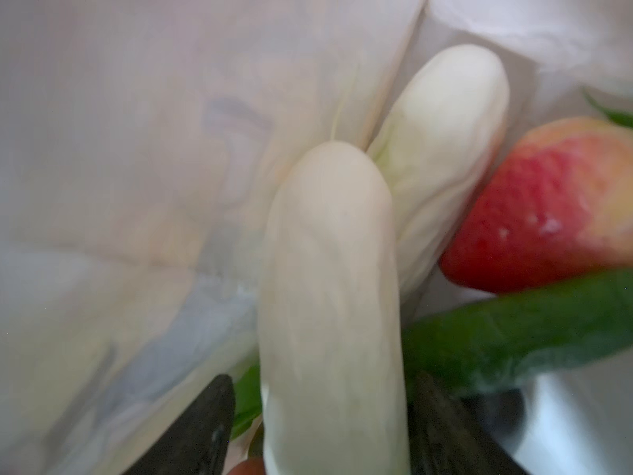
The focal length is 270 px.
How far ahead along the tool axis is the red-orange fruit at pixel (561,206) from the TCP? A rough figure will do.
0.01 m
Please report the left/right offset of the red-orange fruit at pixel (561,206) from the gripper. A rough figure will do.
Right: 0.07 m
